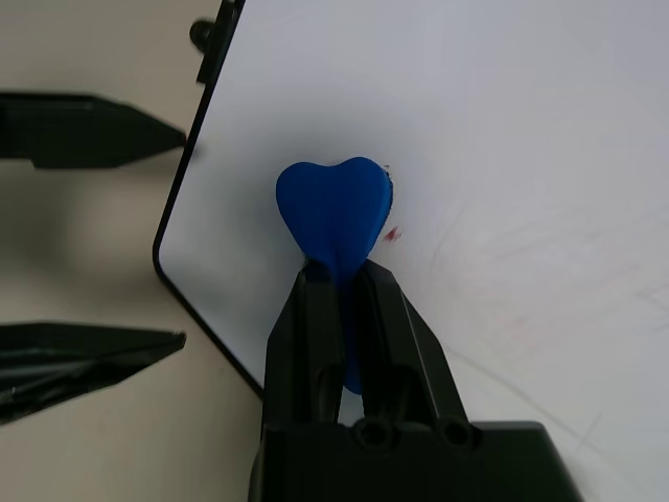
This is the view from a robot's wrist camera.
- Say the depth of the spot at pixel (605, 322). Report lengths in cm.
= 12
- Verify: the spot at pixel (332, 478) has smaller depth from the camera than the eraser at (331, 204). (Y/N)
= Y
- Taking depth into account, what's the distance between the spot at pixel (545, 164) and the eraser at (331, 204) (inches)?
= 3
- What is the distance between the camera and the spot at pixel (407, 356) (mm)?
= 86
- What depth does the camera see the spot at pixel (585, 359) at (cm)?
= 13
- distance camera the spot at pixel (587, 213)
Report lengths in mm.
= 123
